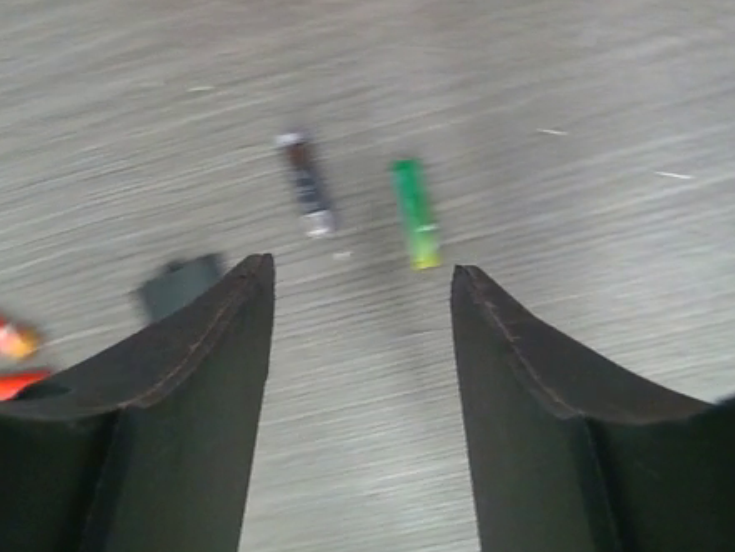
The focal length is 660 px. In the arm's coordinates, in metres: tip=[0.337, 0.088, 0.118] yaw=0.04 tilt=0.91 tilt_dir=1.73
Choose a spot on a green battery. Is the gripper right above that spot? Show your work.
Green battery: pixel (420, 225)
Where the gripper would land: (406, 251)
Offset right in the picture ≈ 0.006 m
Offset up in the picture ≈ 0.011 m
Picture right, in the arm's axes = (cos(yaw), sin(yaw)) = (cos(0.04), sin(0.04)) = (0.999, 0.040)
Picture up, in the arm's axes = (-sin(yaw), cos(yaw)) = (-0.040, 0.999)
Move = offset right * picture right + offset up * picture up = 0.006 * (0.999, 0.040) + 0.011 * (-0.040, 0.999) = (0.006, 0.011) m
New position = tip + move = (0.337, 0.088) + (0.006, 0.011) = (0.343, 0.099) m
Length of the move = sqrt(0.006^2 + 0.011^2) = 0.013 m
Lined up (within 0.02 m)? 0.013 < 0.02, so yes
